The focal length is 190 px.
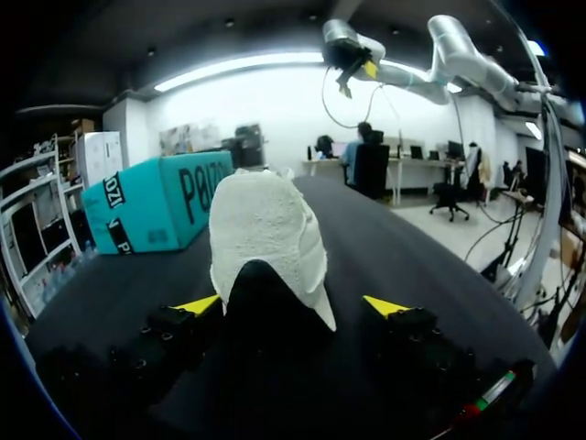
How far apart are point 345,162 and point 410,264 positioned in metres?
2.191

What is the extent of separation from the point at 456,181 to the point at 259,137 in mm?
3115

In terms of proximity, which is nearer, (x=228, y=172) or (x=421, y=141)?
(x=228, y=172)

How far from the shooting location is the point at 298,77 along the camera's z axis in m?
2.509

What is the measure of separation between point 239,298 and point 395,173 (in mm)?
3516

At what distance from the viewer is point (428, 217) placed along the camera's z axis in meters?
2.195

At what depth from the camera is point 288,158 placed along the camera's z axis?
9.836ft

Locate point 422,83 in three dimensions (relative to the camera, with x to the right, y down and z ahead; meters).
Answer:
(0.515, -0.564, 0.484)

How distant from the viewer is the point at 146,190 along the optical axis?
9.36 inches

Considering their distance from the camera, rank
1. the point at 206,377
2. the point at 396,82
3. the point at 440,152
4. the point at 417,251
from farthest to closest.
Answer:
the point at 440,152
the point at 396,82
the point at 417,251
the point at 206,377

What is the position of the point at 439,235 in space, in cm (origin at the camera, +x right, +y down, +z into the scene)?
(165.1, 11.4, 172.7)

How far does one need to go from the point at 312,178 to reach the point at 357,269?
0.721 meters

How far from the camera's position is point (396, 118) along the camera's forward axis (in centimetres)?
278.6

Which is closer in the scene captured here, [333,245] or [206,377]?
[206,377]

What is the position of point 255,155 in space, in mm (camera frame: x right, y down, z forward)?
(-536, -989, 2593)

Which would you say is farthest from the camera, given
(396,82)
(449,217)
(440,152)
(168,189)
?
(440,152)

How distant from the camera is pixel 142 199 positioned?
24.3 cm

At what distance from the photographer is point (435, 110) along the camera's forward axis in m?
2.679

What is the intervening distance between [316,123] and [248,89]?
50.28 inches

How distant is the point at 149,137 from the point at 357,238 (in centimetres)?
412.0

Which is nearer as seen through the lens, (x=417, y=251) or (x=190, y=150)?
(x=417, y=251)

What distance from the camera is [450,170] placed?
2604 mm

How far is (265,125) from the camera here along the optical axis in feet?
9.152
